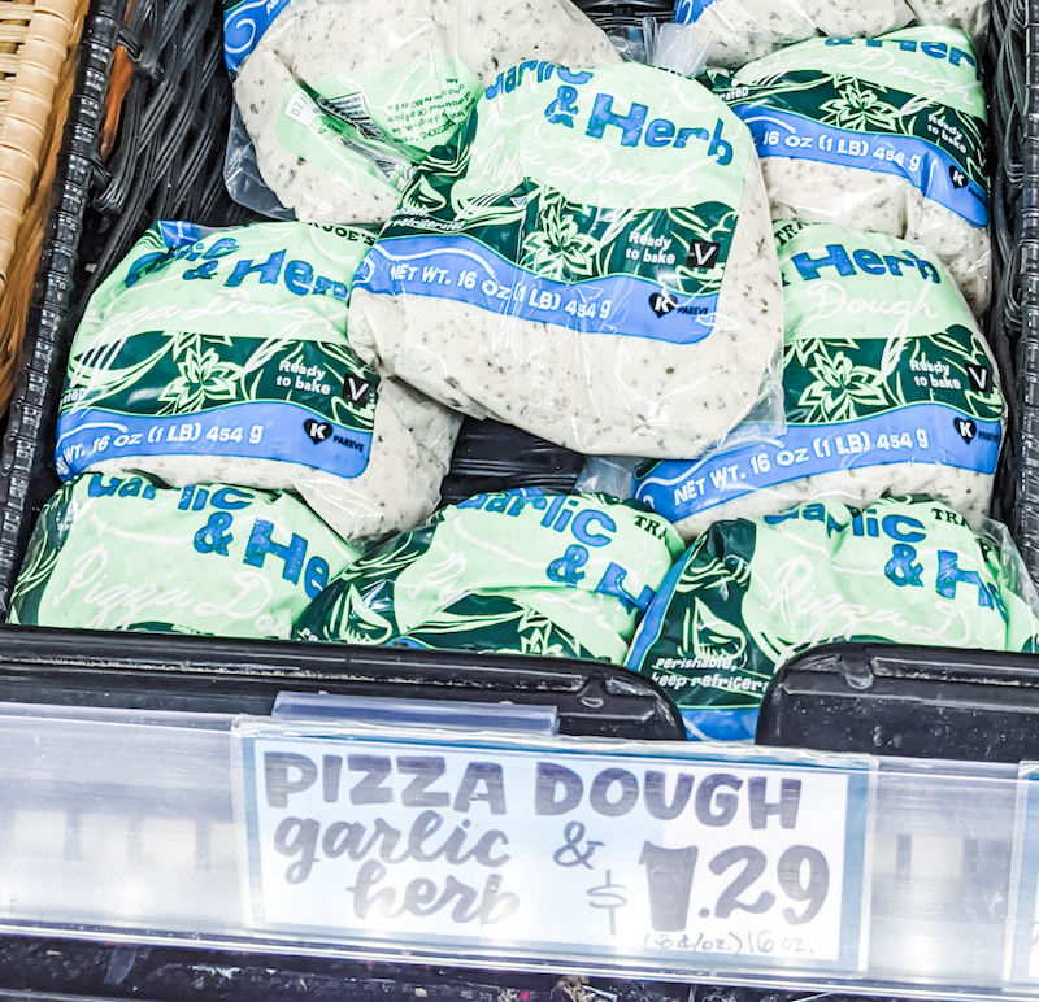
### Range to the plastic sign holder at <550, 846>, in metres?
0.432 m from the camera.

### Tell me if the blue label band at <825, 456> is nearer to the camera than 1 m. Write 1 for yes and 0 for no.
1

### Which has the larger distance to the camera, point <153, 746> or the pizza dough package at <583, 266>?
It's the pizza dough package at <583, 266>.

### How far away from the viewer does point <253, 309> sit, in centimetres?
Somewhere near 62.2 cm.

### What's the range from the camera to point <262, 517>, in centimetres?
Its depth is about 58.3 cm.

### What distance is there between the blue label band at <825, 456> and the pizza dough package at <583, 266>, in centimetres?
That's roughly 10.2 cm.

